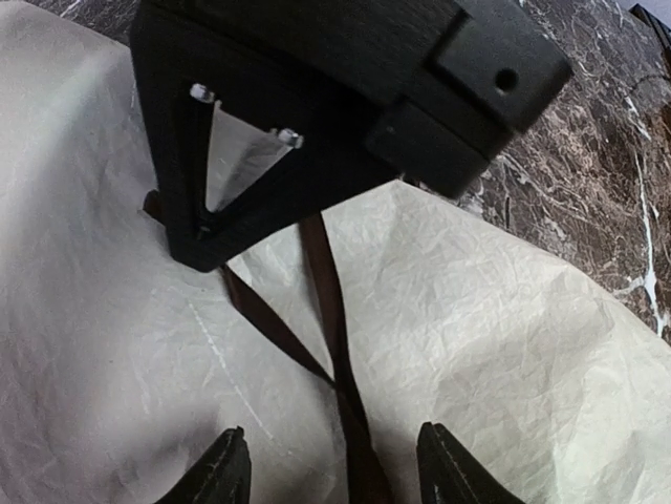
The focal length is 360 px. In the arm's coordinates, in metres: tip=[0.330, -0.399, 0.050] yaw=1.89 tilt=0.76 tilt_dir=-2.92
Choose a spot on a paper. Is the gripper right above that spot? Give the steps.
Paper: pixel (480, 336)
Where the gripper would land: (331, 437)
Gap right in the picture ≈ 0.051 m
Gap up in the picture ≈ 0.030 m
Picture right, in the arm's axes = (cos(yaw), sin(yaw)) = (cos(1.89), sin(1.89)) = (-0.314, 0.949)
Picture up, in the arm's axes = (-sin(yaw), cos(yaw)) = (-0.949, -0.314)
Move = gap right · picture right + gap up · picture up = 0.051 · (-0.314, 0.949) + 0.030 · (-0.949, -0.314) = (-0.044, 0.039) m
Goal = tip + move = (0.330, -0.399) + (-0.044, 0.039) = (0.286, -0.360) m
Length of the move = √((-0.044)² + 0.039²) = 0.059 m
Lined up (within 0.02 m)? 0.059 ≥ 0.02, so no
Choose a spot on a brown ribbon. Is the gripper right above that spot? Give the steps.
Brown ribbon: pixel (369, 485)
Where the gripper would land: (331, 437)
Gap right in the picture ≈ 0.011 m
Gap up in the picture ≈ -0.017 m
Picture right, in the arm's axes = (cos(yaw), sin(yaw)) = (cos(1.89), sin(1.89)) = (-0.314, 0.949)
Picture up, in the arm's axes = (-sin(yaw), cos(yaw)) = (-0.949, -0.314)
Move = gap right · picture right + gap up · picture up = 0.011 · (-0.314, 0.949) + (-0.017) · (-0.949, -0.314) = (0.013, 0.016) m
Goal = tip + move = (0.330, -0.399) + (0.013, 0.016) = (0.343, -0.383) m
Length of the move = √(0.013² + 0.016²) = 0.021 m
Lined up (within 0.02 m)? 0.021 ≥ 0.02, so no
